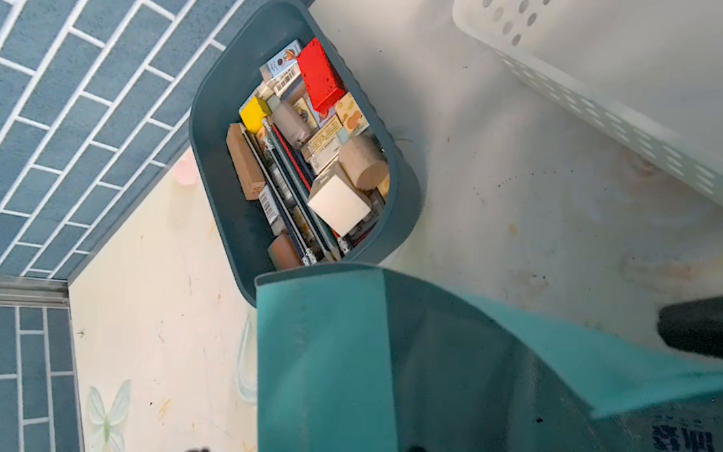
* **depth of the surface at column 430, row 64:** 0.374 meters
* **camera depth of the surface at column 391, row 155:** 0.304 meters
* **which farther the surface at column 143, row 139 vs the surface at column 80, row 45:** The surface at column 143, row 139
* **sensor-to-surface at column 595, row 157 distance:** 0.301 meters
* **depth at the surface at column 104, row 373:** 0.578 meters
* **depth to the surface at column 349, row 190:** 0.339 meters
